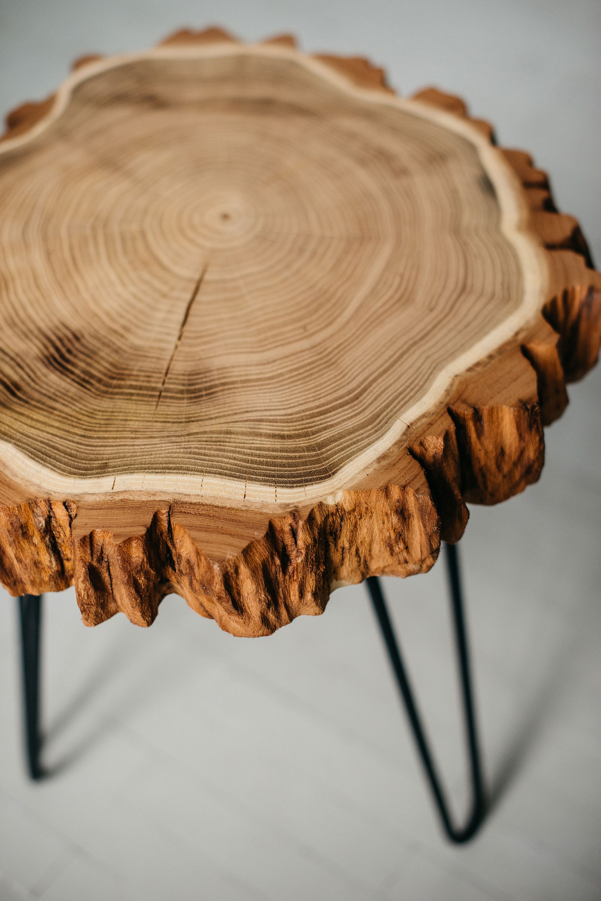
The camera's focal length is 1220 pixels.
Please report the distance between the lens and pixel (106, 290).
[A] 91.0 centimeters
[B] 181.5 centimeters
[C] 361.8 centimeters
A
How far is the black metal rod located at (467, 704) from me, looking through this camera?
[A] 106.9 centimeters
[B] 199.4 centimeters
A
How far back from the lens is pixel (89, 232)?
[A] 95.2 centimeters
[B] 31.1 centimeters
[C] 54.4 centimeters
A
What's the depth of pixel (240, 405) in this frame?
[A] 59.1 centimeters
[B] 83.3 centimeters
B
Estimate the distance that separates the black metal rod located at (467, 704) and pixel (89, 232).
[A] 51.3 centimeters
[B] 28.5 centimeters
A
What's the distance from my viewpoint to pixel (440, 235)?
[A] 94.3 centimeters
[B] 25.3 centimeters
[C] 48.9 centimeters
A
